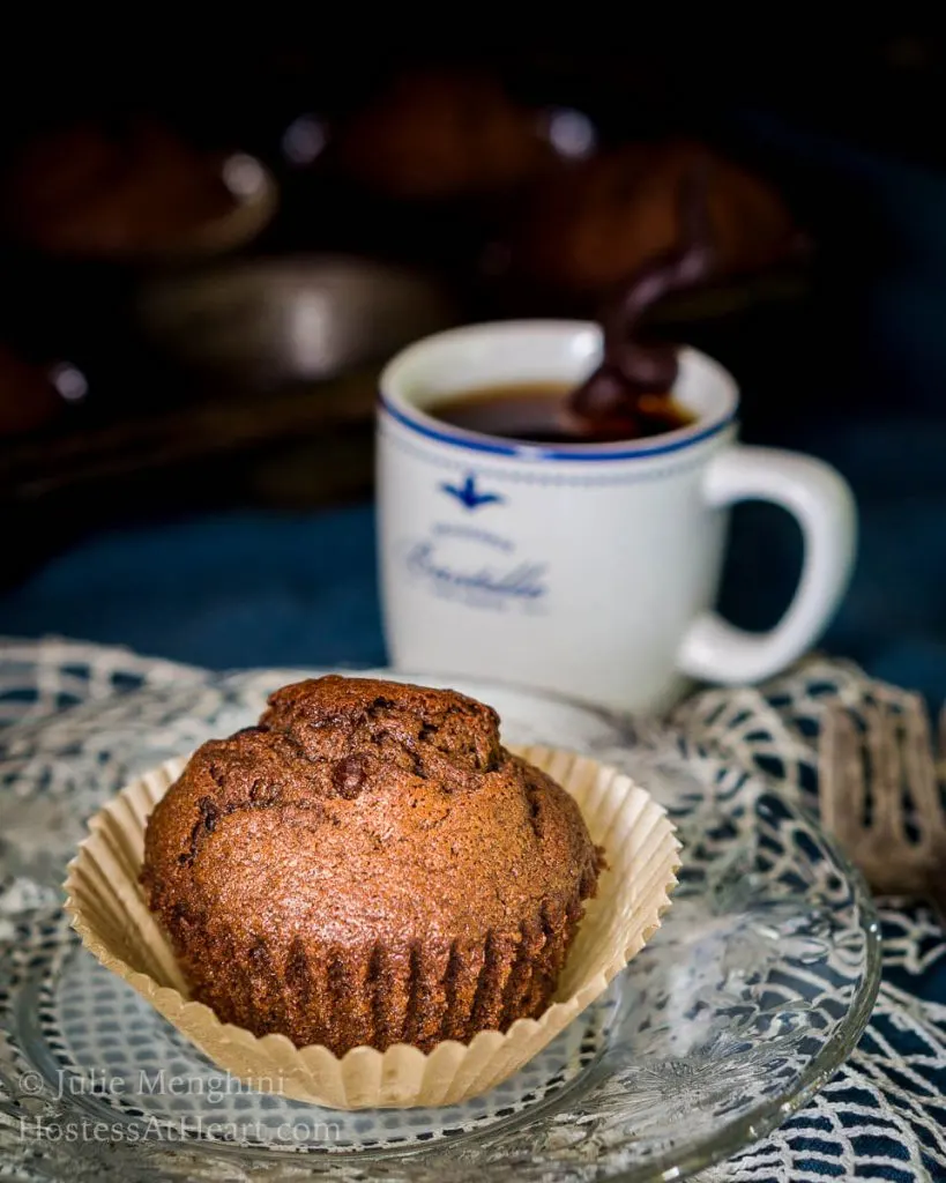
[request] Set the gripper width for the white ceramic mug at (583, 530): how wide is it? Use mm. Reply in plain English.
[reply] Roughly 98 mm.
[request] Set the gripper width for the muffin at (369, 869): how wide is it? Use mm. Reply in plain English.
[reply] Roughly 73 mm.
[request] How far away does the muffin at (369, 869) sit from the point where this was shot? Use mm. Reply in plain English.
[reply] Approximately 368 mm.
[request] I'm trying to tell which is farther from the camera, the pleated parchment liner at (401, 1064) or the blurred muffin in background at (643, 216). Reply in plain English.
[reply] Probably the blurred muffin in background.
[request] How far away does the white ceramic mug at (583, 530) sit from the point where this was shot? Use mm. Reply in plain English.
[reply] About 468 mm from the camera.
